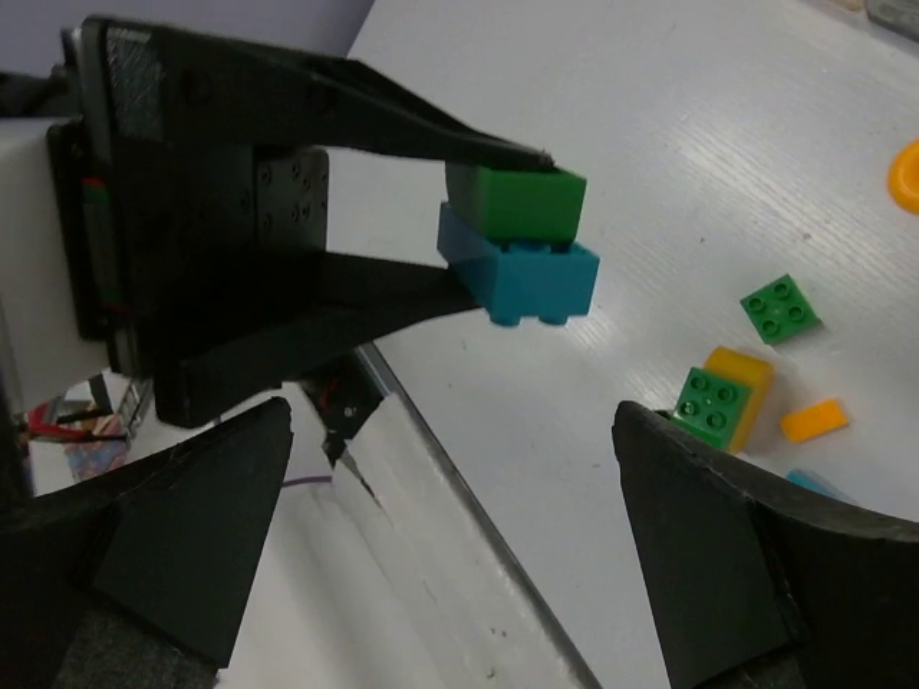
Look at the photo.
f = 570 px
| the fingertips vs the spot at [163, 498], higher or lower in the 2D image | Higher. |
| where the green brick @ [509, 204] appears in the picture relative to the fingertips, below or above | Above. |
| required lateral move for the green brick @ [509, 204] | Right. |
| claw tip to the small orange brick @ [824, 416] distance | 277 millimetres. |
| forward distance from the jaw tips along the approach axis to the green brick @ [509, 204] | 56 millimetres. |
